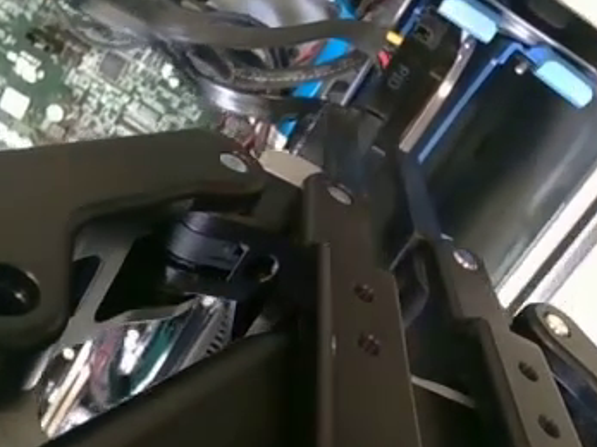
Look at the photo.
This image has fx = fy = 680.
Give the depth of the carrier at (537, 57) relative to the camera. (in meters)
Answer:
0.186
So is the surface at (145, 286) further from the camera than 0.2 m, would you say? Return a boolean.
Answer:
False
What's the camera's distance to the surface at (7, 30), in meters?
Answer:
0.345
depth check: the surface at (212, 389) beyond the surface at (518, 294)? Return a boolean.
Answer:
False
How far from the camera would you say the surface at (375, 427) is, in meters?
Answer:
0.073
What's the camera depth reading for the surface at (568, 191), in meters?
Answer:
0.191
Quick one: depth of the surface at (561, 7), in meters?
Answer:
0.178
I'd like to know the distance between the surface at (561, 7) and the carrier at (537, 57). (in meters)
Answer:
0.015
